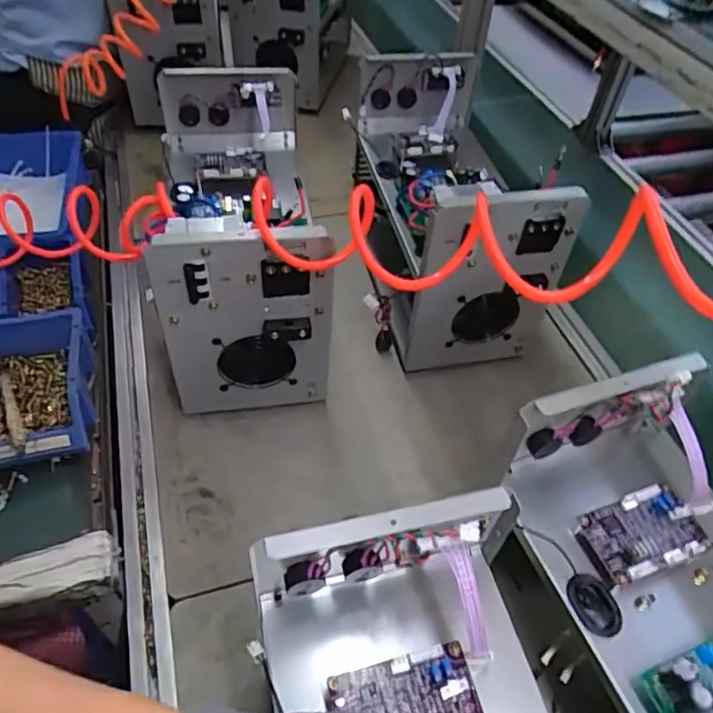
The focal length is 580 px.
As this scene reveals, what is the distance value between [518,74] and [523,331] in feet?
2.236

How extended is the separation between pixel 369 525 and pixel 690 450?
0.931 feet

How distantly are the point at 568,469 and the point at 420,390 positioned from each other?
0.276 m

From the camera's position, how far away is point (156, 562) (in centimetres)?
63.1

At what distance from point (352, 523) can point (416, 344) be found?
414 mm

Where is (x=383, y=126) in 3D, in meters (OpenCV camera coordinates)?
(0.041, -0.355, 0.904)

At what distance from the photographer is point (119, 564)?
62.4cm

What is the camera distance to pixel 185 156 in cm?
84.3

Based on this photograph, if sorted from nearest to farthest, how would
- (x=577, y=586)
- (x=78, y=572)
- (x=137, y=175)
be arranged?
(x=577, y=586) < (x=78, y=572) < (x=137, y=175)

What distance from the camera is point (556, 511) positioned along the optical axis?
1.892 feet

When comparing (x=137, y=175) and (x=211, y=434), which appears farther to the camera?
(x=137, y=175)

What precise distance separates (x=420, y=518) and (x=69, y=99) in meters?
1.111

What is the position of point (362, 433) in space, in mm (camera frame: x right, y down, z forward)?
(8, 101, 767)

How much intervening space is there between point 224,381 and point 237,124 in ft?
1.213

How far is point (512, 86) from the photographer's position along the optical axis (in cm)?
121.2

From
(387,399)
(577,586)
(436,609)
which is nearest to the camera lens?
(577,586)

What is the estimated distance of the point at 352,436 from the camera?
76.3 cm

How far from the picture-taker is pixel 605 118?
3.966 ft

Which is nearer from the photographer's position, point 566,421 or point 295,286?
point 566,421

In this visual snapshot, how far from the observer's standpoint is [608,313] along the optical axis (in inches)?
38.51

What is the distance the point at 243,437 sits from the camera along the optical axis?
725 mm

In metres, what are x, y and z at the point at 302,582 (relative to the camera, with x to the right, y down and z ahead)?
(-0.036, 0.153, 0.394)

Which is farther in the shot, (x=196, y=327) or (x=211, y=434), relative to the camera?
(x=211, y=434)
